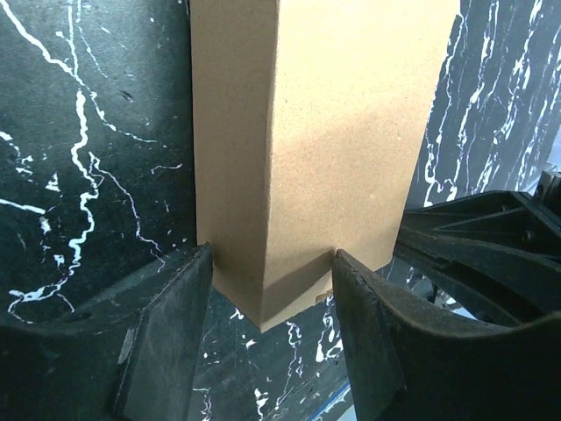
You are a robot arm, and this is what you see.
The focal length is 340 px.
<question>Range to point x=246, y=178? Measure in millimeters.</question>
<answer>114 millimeters</answer>
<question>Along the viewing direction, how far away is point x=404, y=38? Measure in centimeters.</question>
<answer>12.2 centimeters</answer>
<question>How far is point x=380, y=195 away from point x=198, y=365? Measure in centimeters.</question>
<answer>14.2 centimeters</answer>
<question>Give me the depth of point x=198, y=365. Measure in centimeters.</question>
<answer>20.0 centimeters</answer>
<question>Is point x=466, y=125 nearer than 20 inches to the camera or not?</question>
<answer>yes</answer>
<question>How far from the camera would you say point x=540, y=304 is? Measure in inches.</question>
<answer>5.6 inches</answer>
